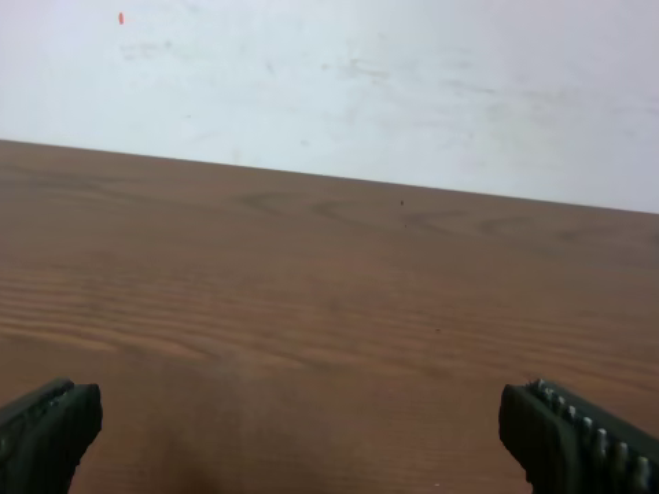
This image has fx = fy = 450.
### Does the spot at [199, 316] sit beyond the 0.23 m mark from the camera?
yes

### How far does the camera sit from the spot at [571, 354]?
0.378 m

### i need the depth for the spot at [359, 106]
0.569 m

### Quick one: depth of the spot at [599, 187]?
0.663 m

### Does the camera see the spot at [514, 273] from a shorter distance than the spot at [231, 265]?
no

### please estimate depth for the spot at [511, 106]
0.588 m

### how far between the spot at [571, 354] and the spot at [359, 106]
0.367 m

